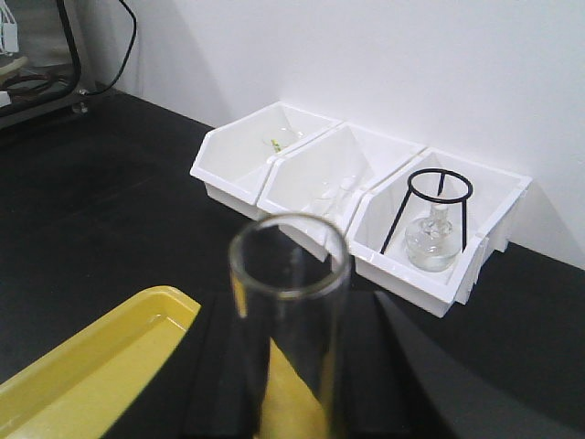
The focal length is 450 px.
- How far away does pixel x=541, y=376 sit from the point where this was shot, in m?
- 0.504 metres
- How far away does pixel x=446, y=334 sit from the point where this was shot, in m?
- 0.553 metres
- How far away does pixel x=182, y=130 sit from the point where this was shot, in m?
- 1.044 metres
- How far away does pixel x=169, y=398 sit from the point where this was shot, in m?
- 0.077 metres
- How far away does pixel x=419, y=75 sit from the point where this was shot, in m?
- 0.677 metres
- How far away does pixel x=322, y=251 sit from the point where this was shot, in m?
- 0.095 metres
